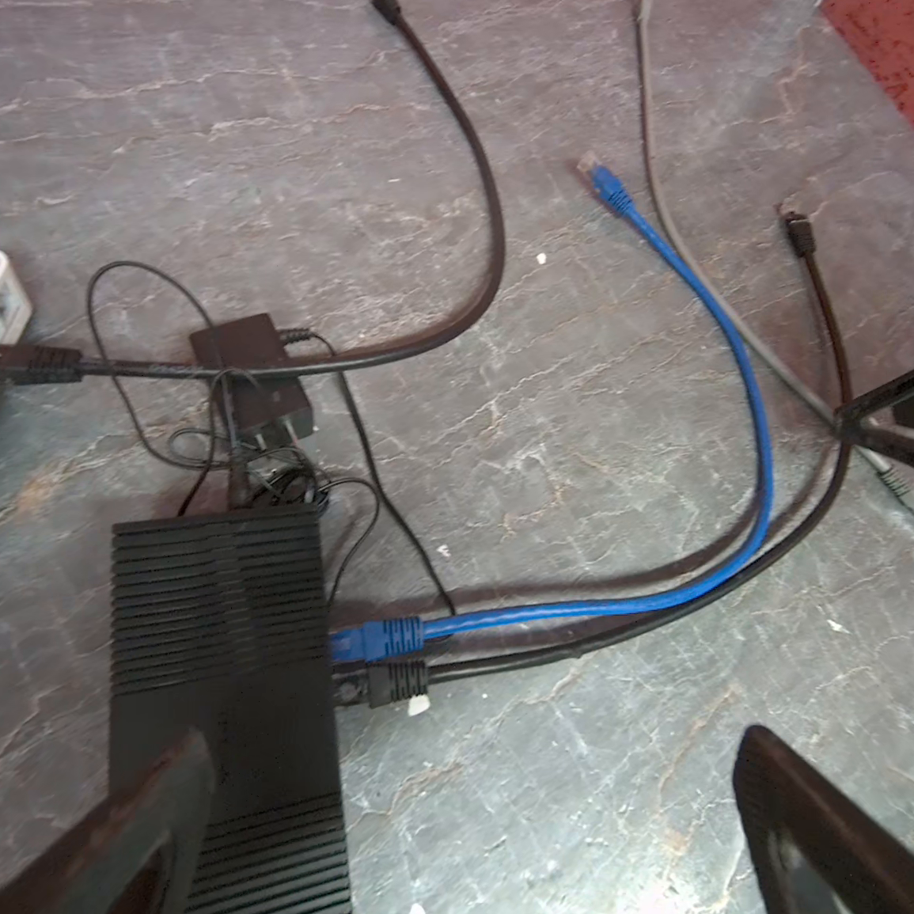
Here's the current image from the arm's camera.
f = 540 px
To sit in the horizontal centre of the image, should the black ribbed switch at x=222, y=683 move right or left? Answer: right
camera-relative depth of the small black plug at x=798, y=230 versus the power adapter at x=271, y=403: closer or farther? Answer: farther
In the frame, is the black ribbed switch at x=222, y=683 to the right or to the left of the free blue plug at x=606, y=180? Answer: left
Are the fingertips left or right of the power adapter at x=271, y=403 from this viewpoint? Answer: right
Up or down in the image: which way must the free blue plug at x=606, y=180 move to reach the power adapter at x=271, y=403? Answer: down
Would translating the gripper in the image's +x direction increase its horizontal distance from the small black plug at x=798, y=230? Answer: no
